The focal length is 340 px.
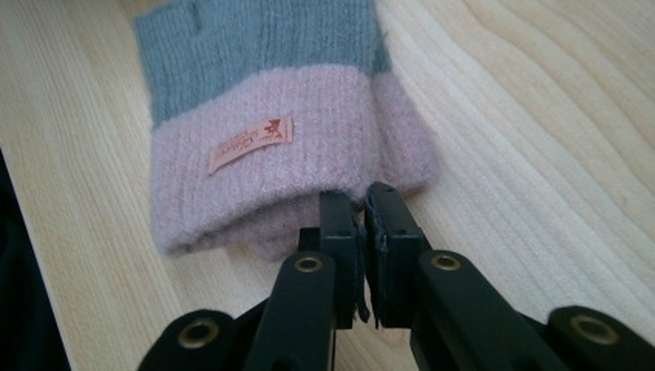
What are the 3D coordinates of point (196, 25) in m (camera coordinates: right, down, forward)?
(-0.063, -0.078, 0.163)

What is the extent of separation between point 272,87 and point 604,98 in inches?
5.47

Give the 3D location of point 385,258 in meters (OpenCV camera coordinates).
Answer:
(0.013, 0.016, 0.074)

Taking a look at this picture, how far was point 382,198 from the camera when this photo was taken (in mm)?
90

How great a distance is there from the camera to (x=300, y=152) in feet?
0.309

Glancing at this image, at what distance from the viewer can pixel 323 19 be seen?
0.135 metres

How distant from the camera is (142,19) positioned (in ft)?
0.563

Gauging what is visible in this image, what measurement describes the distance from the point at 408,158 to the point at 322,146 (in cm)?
4.8

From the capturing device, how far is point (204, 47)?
155mm

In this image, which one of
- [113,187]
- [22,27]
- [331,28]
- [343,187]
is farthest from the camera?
[22,27]

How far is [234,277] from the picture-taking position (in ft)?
0.447

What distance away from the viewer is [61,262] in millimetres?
146

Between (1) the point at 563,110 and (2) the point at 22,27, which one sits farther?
(2) the point at 22,27

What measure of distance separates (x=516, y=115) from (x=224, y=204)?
12.5 centimetres

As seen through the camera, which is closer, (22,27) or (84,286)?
(84,286)

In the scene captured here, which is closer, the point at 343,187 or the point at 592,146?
the point at 343,187

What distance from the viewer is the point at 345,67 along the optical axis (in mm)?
123

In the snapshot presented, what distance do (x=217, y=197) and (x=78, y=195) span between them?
0.085 metres

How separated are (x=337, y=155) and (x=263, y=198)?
24 millimetres

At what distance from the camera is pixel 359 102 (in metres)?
0.116

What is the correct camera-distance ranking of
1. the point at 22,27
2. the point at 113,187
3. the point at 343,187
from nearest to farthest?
the point at 343,187
the point at 113,187
the point at 22,27

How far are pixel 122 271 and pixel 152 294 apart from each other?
0.057ft

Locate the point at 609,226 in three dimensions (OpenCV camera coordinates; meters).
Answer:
(0.109, 0.016, 0.129)
